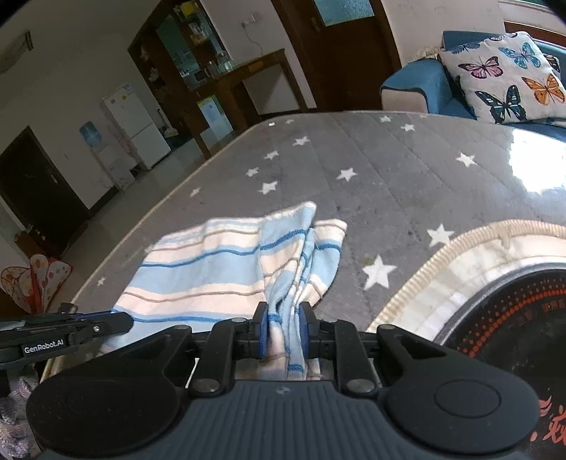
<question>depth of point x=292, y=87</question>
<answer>Approximately 208.2 cm.</answer>
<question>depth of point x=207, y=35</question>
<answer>Approximately 222.2 cm.</answer>
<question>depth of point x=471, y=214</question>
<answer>Approximately 17.9 cm.</answer>
